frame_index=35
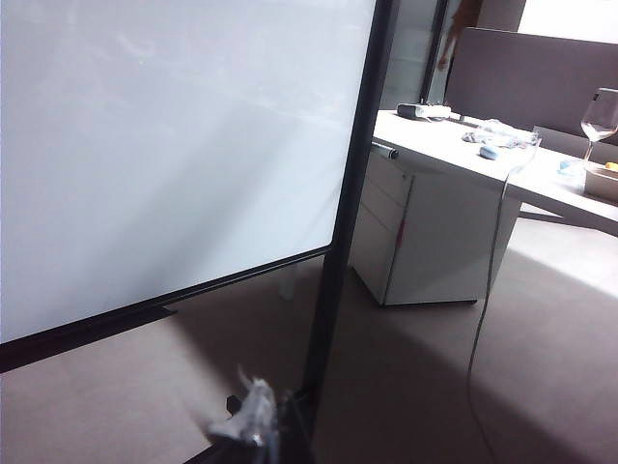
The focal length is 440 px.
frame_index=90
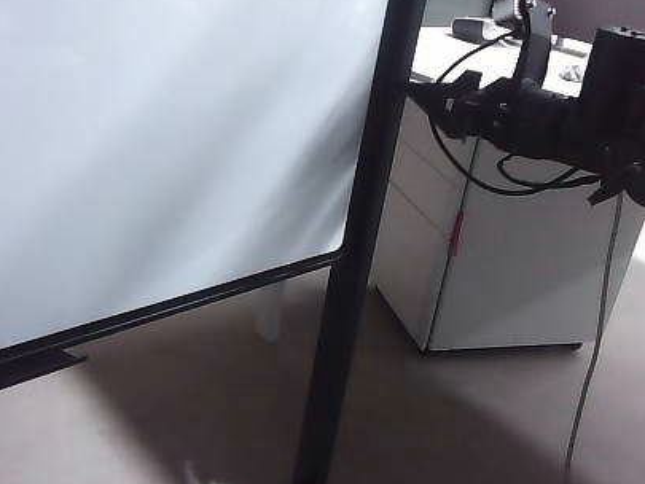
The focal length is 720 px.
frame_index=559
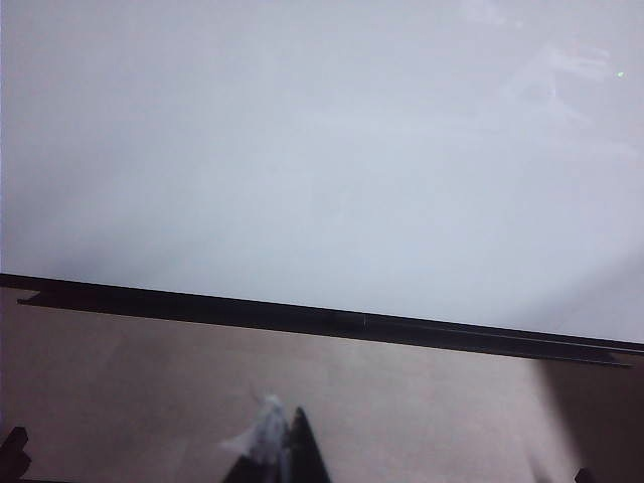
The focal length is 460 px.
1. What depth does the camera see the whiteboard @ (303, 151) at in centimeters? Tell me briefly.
About 40 cm.
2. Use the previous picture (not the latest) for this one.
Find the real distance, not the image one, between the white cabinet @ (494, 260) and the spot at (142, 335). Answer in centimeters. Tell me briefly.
The distance is about 90 cm.
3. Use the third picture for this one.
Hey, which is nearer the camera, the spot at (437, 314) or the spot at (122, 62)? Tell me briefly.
Should be the spot at (122, 62).
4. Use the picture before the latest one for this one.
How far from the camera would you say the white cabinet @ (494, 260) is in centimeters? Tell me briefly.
Somewhere near 182 cm.
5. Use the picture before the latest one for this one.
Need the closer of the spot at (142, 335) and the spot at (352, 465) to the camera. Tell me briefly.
The spot at (352, 465) is closer to the camera.
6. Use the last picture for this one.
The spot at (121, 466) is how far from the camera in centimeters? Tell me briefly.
Approximately 33 cm.
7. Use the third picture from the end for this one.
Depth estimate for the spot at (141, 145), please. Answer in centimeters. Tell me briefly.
The depth is 45 cm.
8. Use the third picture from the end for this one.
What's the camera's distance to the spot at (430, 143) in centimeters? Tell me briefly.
130 cm.
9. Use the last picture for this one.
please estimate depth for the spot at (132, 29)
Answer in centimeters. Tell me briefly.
35 cm.
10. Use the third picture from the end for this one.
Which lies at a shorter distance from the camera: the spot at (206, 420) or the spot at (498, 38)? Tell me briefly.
Pretty sure it's the spot at (206, 420).
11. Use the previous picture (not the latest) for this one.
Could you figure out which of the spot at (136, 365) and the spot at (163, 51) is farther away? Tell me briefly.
The spot at (136, 365), it's more distant.
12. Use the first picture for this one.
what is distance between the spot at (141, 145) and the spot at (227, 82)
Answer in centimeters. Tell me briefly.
About 12 cm, straight-line.
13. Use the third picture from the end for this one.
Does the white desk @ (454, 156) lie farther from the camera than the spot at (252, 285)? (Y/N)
N.
